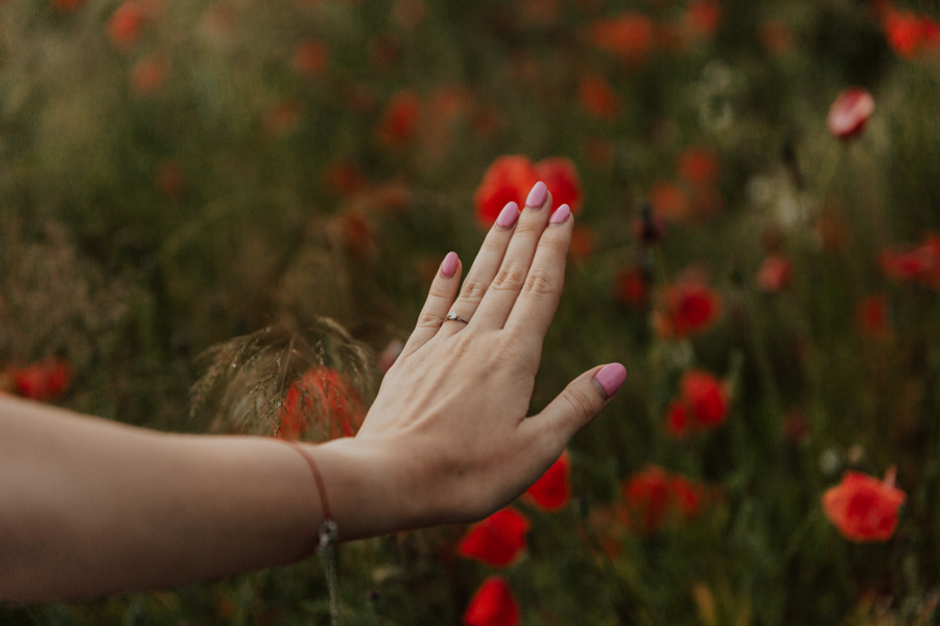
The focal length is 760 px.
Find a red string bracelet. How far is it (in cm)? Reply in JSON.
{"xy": [324, 501], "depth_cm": 35.2}
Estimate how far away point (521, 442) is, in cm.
41.9
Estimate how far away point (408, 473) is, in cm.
38.3
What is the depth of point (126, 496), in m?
0.314
